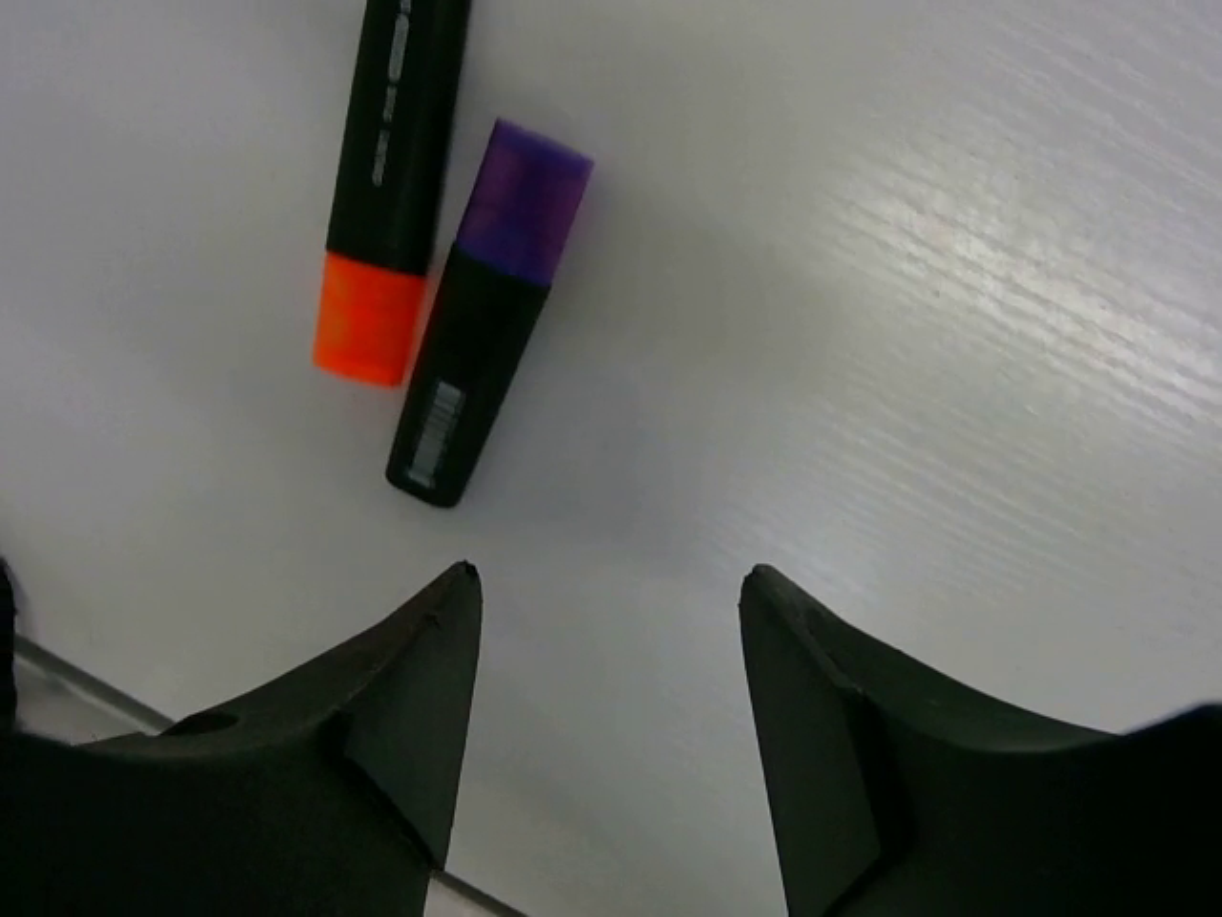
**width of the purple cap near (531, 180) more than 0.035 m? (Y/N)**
N

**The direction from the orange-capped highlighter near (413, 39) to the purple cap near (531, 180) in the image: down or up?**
Down

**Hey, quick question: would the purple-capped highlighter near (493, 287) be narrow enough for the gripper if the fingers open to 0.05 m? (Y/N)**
Y

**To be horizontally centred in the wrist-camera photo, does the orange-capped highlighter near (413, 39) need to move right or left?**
Right

